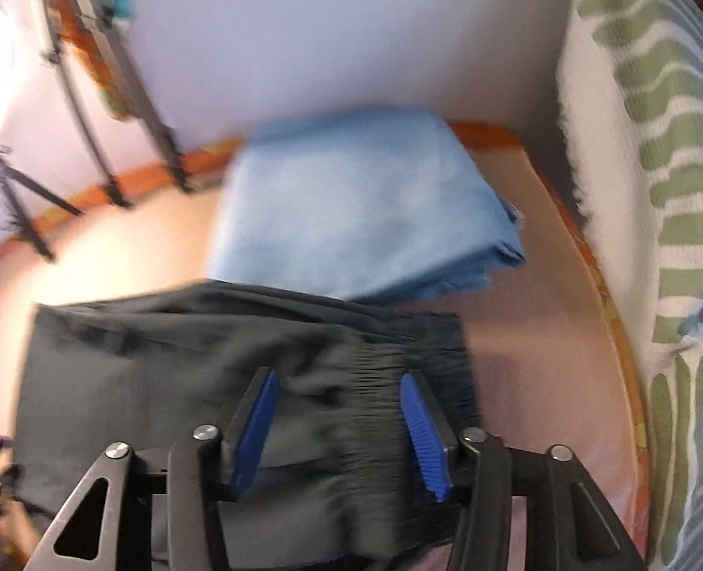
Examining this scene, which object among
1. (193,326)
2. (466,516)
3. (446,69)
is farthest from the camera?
(446,69)

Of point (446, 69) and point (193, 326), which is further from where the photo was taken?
point (446, 69)

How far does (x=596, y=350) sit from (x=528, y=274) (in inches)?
3.81

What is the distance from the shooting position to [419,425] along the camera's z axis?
90 millimetres

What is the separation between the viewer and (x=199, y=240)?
275 mm

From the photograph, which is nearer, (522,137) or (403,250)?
(403,250)

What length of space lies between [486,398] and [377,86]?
14.31 inches

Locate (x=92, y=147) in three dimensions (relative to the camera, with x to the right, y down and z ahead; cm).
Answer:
(-29.7, -16.3, 23.1)

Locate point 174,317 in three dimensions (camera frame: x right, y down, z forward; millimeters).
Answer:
(-122, 22, 187)

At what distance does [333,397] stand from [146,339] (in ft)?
0.49

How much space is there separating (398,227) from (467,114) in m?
0.28

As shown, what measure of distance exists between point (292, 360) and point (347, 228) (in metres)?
0.10

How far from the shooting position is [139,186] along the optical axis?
336 mm

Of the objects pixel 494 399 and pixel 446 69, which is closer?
pixel 494 399

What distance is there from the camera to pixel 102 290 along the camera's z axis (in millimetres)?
250

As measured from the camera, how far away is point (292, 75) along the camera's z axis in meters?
0.30

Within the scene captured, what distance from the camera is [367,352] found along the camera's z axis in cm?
17.9

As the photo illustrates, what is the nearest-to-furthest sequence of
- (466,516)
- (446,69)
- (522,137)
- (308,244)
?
(466,516), (308,244), (446,69), (522,137)

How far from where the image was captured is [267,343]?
18.0 centimetres

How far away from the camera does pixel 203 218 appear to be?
29.1 centimetres

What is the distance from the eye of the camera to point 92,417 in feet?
0.56

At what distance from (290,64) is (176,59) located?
14.3 centimetres

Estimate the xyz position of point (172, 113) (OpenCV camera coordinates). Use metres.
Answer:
(-0.234, -0.231, 0.309)
